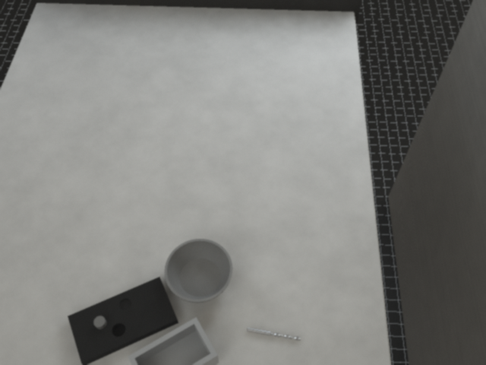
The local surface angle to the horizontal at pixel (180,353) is 0°.
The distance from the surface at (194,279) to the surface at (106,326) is 14 cm.
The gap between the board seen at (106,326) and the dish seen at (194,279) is 1 cm.
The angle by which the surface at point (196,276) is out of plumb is 90°.
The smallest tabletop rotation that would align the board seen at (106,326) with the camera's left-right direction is 25°.
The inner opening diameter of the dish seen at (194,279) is 9 cm.
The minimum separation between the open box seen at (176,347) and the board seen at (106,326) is 2 cm.
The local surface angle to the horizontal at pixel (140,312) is 0°.
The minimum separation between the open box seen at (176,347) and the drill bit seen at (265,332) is 5 cm.
